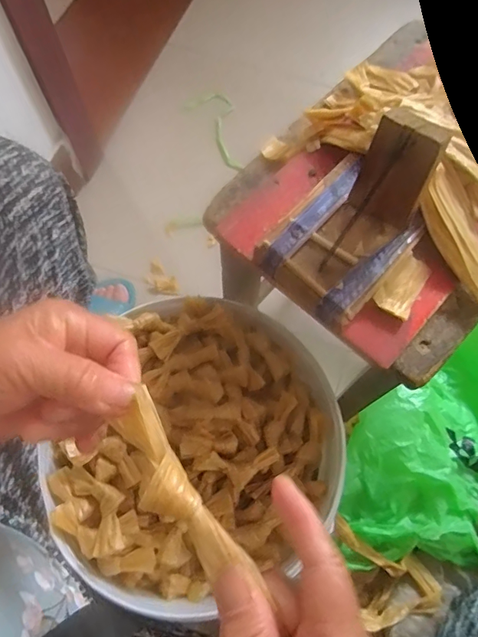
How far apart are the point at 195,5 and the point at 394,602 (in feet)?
4.304

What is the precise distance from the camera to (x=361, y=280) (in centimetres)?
31.3

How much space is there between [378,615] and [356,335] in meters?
0.478

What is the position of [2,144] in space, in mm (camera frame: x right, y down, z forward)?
(-188, -139, 356)

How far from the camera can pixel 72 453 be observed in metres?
0.397

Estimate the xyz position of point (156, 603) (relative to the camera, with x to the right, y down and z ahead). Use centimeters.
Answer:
(-6.9, 23.9, 37.5)

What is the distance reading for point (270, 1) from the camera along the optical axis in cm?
113.8

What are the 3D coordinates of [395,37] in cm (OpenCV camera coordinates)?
(16.0, -28.7, 45.7)

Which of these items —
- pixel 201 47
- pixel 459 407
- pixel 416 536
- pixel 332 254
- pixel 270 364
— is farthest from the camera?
pixel 201 47

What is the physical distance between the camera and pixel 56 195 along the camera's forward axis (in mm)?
379

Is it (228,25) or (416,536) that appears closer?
(416,536)

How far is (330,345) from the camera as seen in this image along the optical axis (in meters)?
0.736

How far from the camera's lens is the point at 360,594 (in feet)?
2.016

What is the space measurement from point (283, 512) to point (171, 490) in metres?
0.053

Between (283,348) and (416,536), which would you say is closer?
(283,348)

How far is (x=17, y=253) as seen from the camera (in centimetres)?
35.1

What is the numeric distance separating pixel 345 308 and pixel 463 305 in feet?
0.347

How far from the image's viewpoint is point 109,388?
22.0 cm

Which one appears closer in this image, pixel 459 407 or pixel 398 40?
pixel 398 40

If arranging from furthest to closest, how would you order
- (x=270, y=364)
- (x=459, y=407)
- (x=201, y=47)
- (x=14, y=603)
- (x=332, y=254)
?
1. (x=201, y=47)
2. (x=459, y=407)
3. (x=270, y=364)
4. (x=332, y=254)
5. (x=14, y=603)

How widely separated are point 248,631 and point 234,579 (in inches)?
0.77

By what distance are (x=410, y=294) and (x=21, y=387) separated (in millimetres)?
263

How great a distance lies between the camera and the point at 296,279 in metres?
0.322
